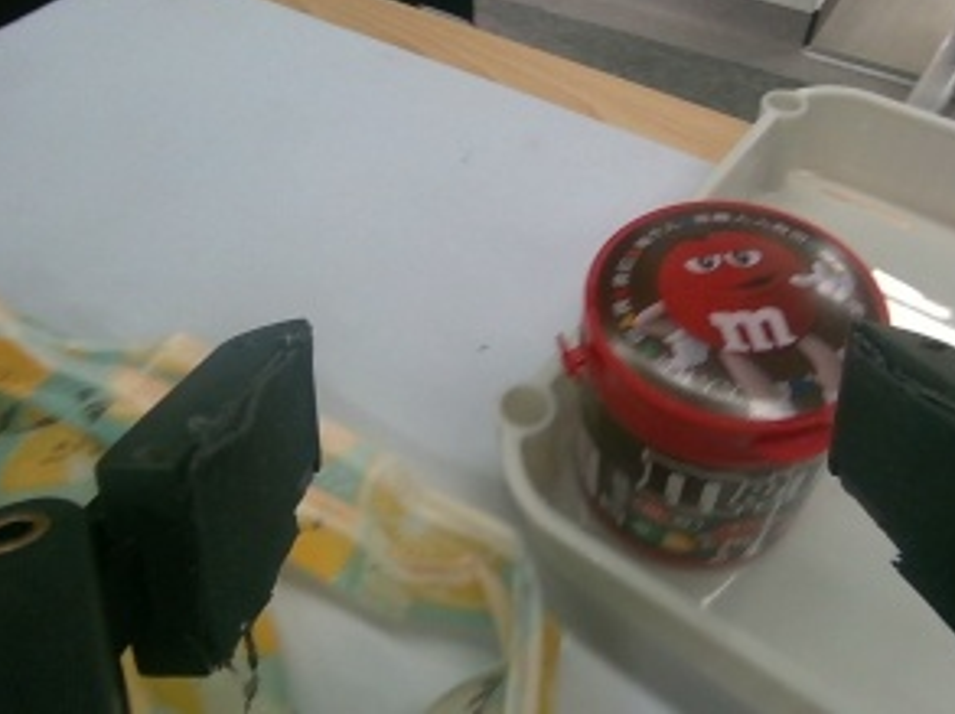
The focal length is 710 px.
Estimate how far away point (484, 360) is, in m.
0.241
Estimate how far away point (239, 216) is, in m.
0.288
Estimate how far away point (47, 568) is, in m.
0.057
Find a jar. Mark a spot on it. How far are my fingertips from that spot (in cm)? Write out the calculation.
Where the fingertips would meet: pixel (569, 363), depth ~ 11.2 cm
Jar: pixel (712, 373), depth ~ 13.9 cm
Ahead = object depth - fingertip depth = 13.9 - 11.2 = 2.7 cm
Right of the fingertips ~ 3.0 cm
Down from the fingertips ~ 0.4 cm
Total distance = sqrt(ahead**2 + right**2 + down**2) = sqrt(2.7**2 + 3.0**2 + 0.4**2) = 4.1 cm
